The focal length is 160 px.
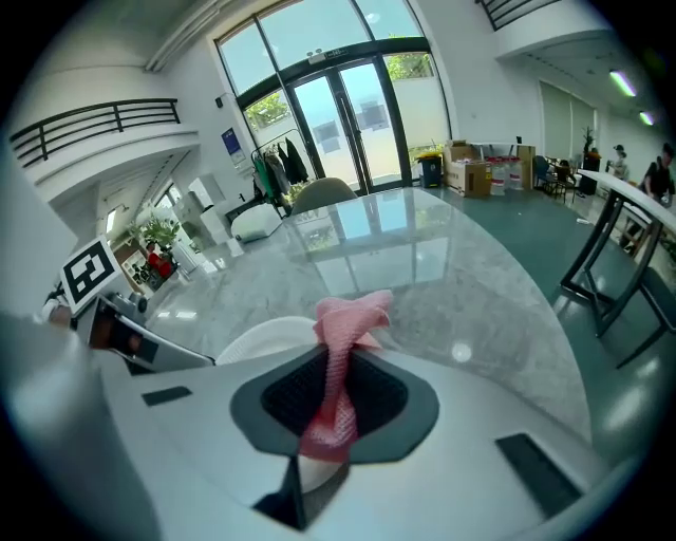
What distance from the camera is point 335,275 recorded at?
0.21m

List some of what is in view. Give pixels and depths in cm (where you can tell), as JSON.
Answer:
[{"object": "cloth", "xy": [340, 350]}, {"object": "plate", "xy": [265, 341], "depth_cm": 15.3}]

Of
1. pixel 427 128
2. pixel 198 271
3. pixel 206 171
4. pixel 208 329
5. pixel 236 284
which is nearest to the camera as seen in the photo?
pixel 208 329

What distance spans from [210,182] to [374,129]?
3.29m

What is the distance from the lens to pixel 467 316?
112 mm

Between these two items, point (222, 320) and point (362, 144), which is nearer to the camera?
point (222, 320)

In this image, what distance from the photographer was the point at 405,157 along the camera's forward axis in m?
2.39

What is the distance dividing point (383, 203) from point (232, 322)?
392 mm

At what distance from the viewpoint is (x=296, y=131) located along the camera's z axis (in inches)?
88.06

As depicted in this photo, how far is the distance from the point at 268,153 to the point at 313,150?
0.78m

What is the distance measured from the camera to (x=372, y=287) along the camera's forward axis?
175 millimetres

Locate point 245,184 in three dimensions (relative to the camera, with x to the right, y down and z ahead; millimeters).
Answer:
(-1830, -1595, 2632)

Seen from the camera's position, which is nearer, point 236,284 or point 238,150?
point 236,284

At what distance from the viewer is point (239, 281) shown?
28.4 centimetres

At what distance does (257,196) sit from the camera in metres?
2.60

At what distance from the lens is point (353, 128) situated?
2197mm

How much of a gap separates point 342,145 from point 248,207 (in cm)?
210.3

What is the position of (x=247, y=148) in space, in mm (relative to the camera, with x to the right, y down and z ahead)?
(-1637, -2102, 2213)
